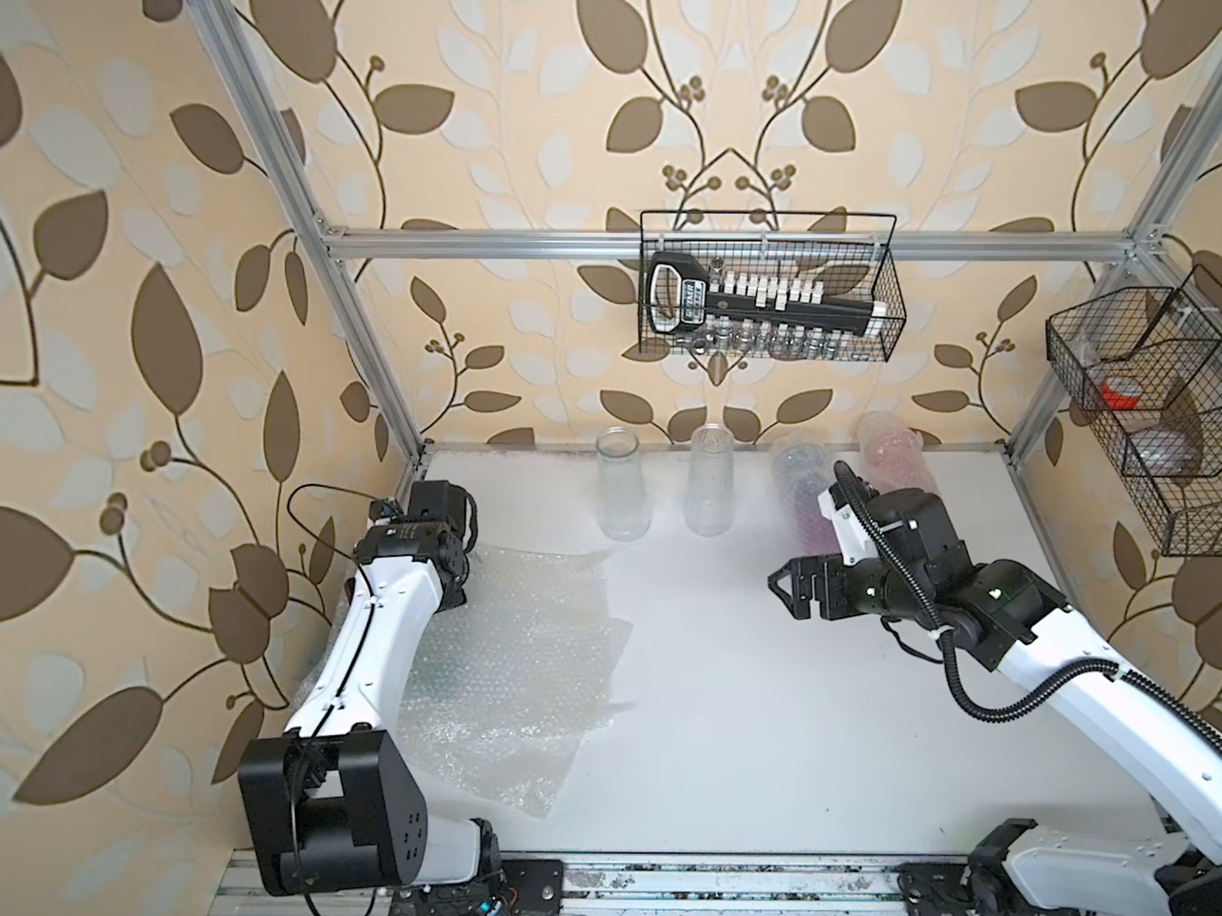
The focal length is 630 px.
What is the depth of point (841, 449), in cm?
124.1
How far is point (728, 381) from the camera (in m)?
1.15
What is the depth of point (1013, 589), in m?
0.52
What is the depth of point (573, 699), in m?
0.90
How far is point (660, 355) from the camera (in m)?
1.12
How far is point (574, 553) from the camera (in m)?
1.07
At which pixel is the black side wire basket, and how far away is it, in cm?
(1187, 398), 81.6 cm
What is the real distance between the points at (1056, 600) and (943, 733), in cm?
44.0
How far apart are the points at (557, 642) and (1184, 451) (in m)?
0.89
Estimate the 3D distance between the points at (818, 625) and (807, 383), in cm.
44.1
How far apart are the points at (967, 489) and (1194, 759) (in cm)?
75.8
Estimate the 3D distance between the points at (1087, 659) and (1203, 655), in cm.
54.0
